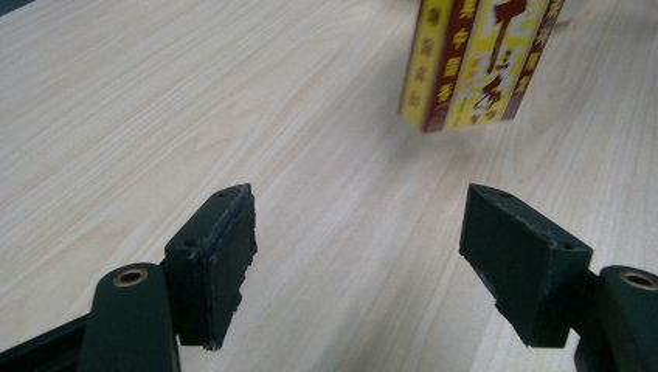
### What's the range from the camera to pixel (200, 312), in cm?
6.5 cm

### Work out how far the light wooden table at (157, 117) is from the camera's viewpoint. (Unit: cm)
24.1 cm

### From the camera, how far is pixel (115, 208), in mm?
195 mm

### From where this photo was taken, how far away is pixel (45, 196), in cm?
20.5 cm

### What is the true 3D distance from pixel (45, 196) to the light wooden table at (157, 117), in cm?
8.3 cm

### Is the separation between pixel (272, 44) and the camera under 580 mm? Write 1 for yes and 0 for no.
1

